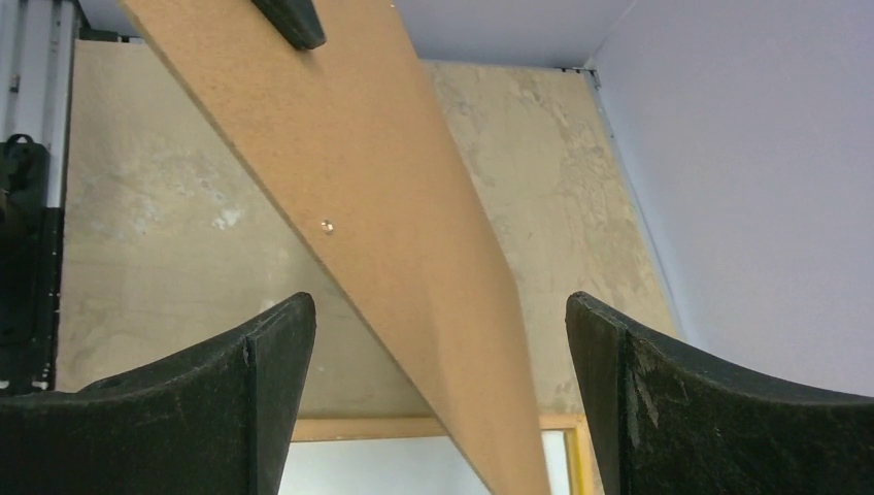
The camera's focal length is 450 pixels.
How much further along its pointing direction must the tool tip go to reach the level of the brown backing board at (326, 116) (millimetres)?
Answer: ~60mm.
